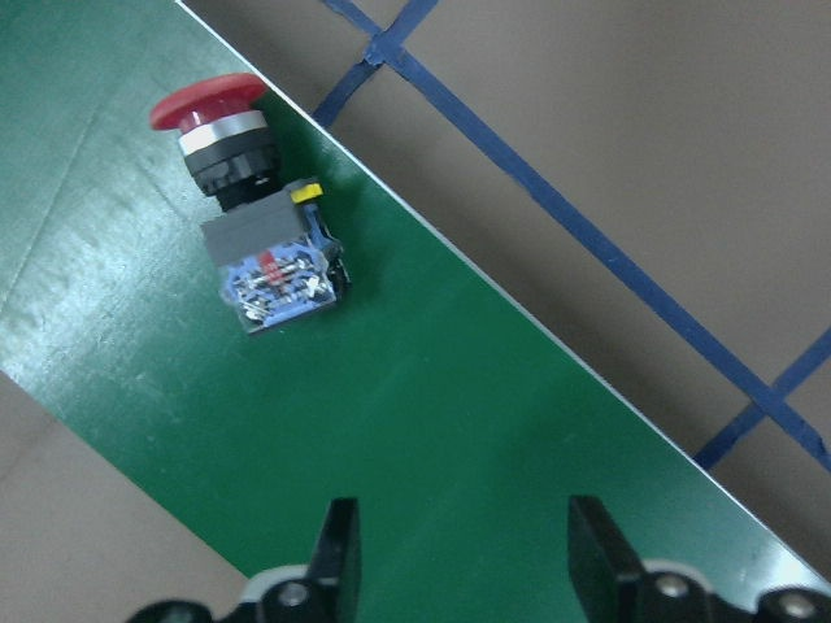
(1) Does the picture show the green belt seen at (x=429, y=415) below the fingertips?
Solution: no
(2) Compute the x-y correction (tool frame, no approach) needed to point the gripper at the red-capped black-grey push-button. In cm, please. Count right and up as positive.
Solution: -6.3, 8.0
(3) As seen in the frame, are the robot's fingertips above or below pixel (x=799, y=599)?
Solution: above
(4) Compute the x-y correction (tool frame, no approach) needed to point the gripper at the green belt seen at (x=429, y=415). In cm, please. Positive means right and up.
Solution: -0.8, 1.2
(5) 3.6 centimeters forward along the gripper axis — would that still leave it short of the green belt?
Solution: yes
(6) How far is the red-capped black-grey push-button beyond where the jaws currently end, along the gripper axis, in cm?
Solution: 4.5
